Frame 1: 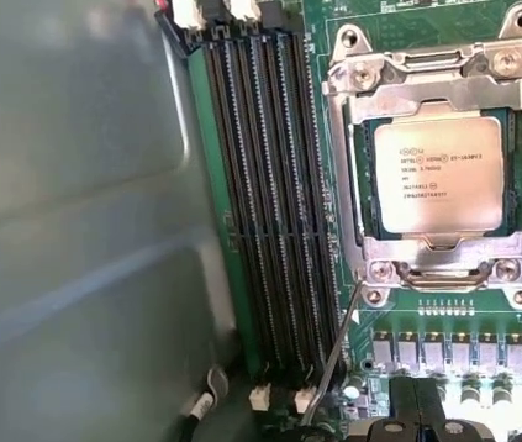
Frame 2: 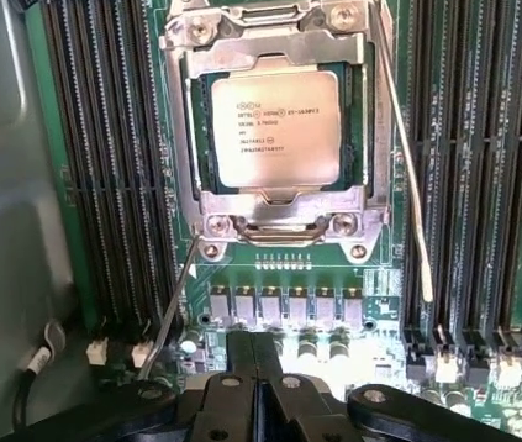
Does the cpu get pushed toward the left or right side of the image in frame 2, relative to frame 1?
left
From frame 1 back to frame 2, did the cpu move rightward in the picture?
no
